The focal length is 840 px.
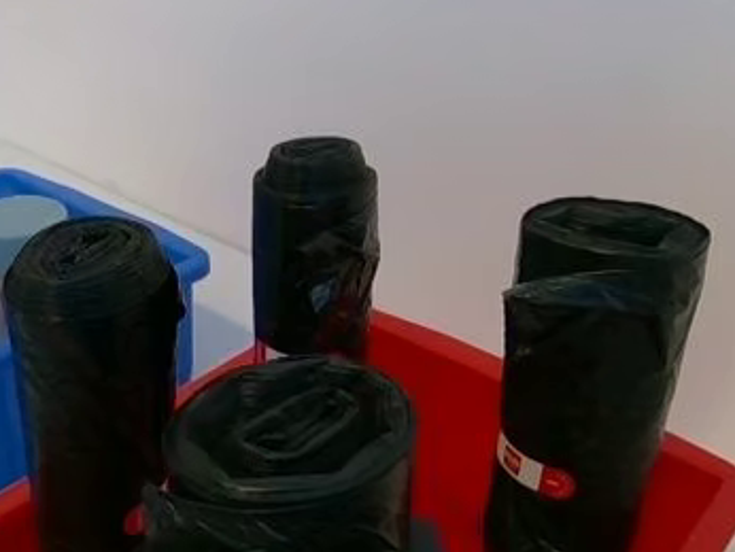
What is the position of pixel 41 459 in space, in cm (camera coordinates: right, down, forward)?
(-8.3, 4.7, 20.5)

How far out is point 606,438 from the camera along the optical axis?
0.23 m

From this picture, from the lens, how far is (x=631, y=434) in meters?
0.23

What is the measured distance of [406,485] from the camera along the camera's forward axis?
5.56 inches

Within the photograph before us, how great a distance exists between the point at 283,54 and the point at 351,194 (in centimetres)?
23.5

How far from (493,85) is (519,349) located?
20.4 cm

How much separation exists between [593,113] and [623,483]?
18.7cm

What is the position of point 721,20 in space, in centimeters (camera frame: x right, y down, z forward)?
(13.3, -9.7, 33.4)

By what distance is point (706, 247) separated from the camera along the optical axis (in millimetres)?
221

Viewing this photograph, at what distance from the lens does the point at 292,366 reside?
15.0 cm

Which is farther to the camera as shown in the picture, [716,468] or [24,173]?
[24,173]

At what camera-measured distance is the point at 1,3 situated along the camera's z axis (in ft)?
2.07

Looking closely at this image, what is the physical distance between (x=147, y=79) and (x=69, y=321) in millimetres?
408

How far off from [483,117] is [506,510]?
0.21 metres

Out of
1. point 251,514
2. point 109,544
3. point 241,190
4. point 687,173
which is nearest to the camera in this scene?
point 251,514

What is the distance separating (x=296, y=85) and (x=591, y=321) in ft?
0.99

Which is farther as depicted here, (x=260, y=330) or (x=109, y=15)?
(x=109, y=15)

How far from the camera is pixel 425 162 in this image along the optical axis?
440 mm

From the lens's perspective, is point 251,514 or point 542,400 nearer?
point 251,514

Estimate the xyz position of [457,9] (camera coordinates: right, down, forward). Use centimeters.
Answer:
(4.1, -12.4, 40.0)

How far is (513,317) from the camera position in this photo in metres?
0.23

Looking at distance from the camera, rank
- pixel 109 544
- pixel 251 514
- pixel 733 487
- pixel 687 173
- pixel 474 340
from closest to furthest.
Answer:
pixel 251 514 < pixel 109 544 < pixel 733 487 < pixel 687 173 < pixel 474 340

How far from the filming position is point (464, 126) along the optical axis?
0.42m
